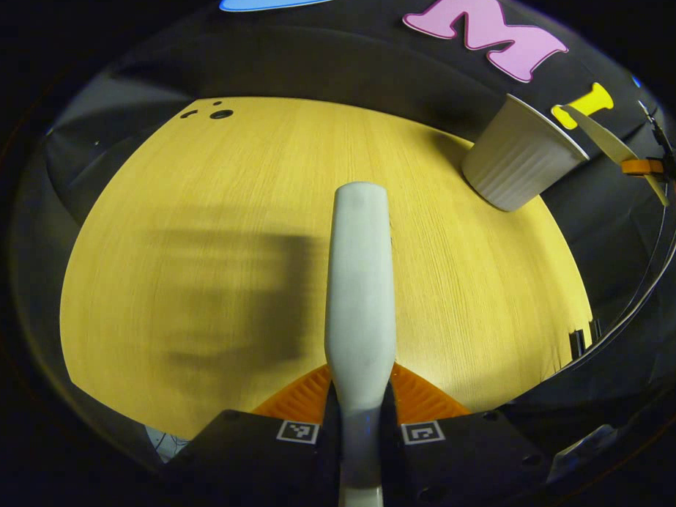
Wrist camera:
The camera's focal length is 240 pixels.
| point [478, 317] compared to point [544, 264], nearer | point [478, 317] |
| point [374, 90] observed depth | 42 centimetres |
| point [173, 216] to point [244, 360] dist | 21 centimetres |
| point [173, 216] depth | 24 centimetres |
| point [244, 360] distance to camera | 19 centimetres |
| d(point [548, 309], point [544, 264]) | 12 centimetres |
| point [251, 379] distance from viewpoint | 18 centimetres |
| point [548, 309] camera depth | 30 centimetres |
